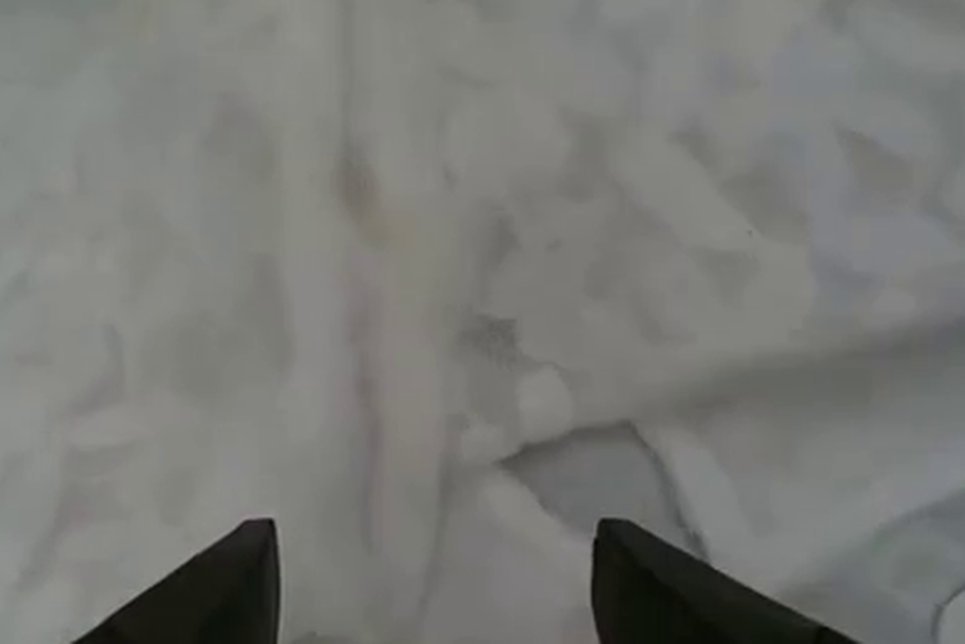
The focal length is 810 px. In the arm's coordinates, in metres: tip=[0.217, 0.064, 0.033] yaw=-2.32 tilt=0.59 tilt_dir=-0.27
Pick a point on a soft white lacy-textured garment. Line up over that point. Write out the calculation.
Soft white lacy-textured garment: at (85, 266)
Where the gripper would land: (478, 557)
Offset right in the picture ≈ -0.078 m
Offset up in the picture ≈ 0.057 m
Picture right, in the arm's axes = (cos(yaw), sin(yaw)) = (cos(-2.32), sin(-2.32)) = (-0.681, -0.732)
Picture up, in the arm's axes = (-sin(yaw), cos(yaw)) = (0.732, -0.681)
Move = offset right × picture right + offset up × picture up = -0.078 × (-0.681, -0.732) + 0.057 × (0.732, -0.681) = (0.095, 0.018) m
Target = tip + move = (0.217, 0.064) + (0.095, 0.018) = (0.312, 0.082) m
Length of the move = √(0.095² + 0.018²) = 0.097 m
Lined up to begin with (within 0.02 m)? 0.097 ≥ 0.02, so no
